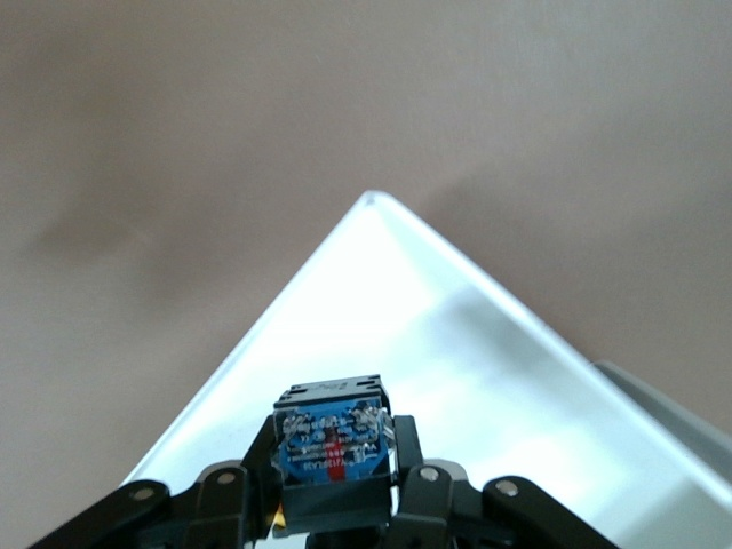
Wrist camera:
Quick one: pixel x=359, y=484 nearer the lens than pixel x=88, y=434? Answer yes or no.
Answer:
Yes
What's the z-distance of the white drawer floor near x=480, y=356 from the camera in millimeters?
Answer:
305 mm
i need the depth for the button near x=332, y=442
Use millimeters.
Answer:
121 mm
